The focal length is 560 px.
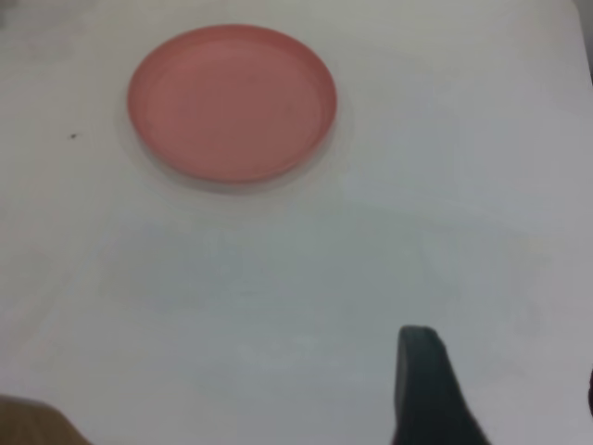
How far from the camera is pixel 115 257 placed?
481mm

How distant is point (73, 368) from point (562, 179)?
0.460 meters

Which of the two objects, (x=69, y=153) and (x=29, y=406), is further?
(x=69, y=153)

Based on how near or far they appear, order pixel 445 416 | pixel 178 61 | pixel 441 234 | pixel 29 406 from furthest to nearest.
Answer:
pixel 178 61 > pixel 441 234 > pixel 29 406 > pixel 445 416

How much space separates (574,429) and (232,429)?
25.2 cm

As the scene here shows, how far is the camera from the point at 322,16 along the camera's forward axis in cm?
64.6

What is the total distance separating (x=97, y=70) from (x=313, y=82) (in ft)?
0.737

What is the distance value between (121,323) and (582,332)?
14.54 inches

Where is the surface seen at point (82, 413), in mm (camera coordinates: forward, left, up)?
(415, 152, -136)

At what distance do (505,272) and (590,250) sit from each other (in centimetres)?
8.2

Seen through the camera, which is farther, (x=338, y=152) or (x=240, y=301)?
(x=338, y=152)

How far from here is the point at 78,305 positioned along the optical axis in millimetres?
458

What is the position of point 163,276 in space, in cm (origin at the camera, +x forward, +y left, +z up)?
(47.3, 10.7, -4.1)

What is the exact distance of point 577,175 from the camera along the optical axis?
21.26 inches

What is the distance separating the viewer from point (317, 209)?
511 millimetres

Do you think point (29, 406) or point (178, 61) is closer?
point (29, 406)

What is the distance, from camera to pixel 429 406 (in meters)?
0.092

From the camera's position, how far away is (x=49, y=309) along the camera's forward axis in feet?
1.493

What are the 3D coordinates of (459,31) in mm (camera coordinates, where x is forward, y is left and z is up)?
(640, -189, 220)

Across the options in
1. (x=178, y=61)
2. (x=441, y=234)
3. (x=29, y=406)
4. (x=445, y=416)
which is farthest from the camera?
(x=178, y=61)

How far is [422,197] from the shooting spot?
1.712 feet

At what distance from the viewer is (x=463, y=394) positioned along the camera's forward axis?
0.429m

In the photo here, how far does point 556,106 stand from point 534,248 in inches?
7.05
